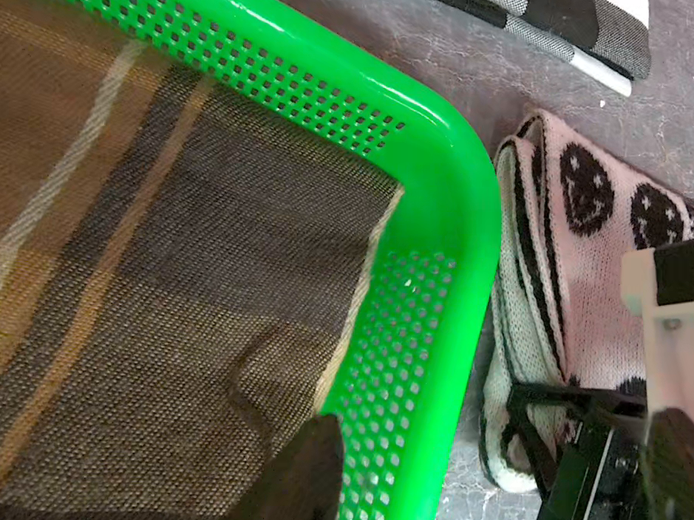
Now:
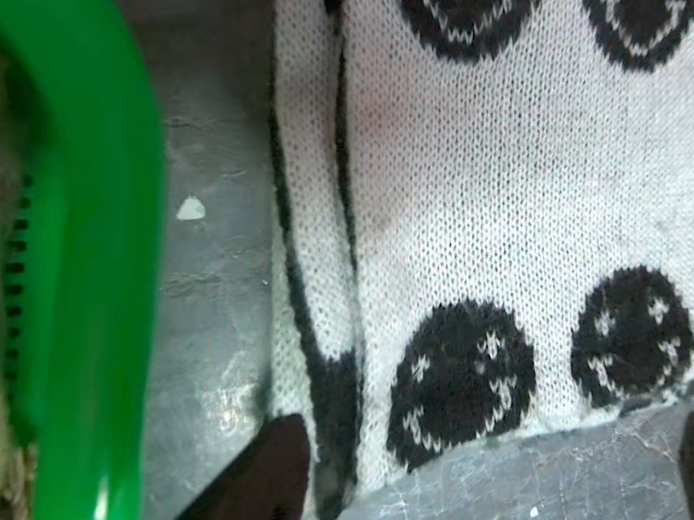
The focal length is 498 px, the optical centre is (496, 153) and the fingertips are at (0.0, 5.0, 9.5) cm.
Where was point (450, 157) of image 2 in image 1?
[569, 280]
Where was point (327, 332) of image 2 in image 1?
[523, 363]
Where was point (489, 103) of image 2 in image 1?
[587, 257]
